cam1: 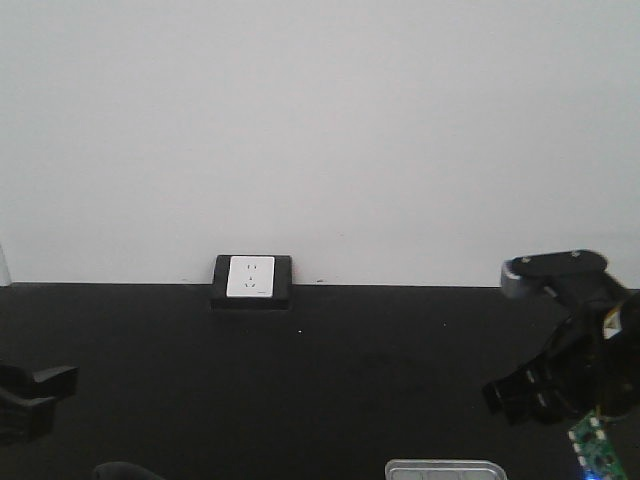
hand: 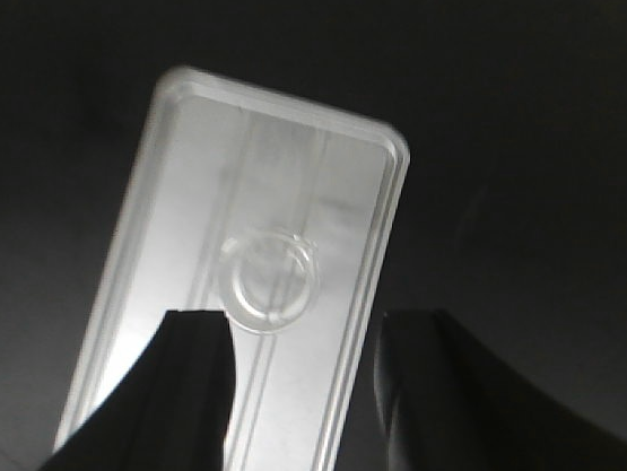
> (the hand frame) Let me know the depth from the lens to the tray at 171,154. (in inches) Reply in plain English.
The distance from the camera to the tray at 171,154 is 13.1 in.
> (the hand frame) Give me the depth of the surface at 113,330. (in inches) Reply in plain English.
The surface at 113,330 has a depth from the camera of 12.8 in.
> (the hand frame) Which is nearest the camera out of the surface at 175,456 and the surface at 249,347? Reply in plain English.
The surface at 175,456 and the surface at 249,347 differ in depth, and the closer of them is the surface at 175,456.
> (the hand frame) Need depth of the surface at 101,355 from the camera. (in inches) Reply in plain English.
Looking through the camera, the surface at 101,355 is about 12.7 in away.
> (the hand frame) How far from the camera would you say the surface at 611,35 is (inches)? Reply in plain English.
Seen from the camera, the surface at 611,35 lies at a depth of 13.7 in.
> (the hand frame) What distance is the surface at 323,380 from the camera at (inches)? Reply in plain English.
The distance between the lens and the surface at 323,380 is 12.8 in.
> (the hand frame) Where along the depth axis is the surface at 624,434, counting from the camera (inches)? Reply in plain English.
Seen from the camera, the surface at 624,434 lies at a depth of 13.0 in.
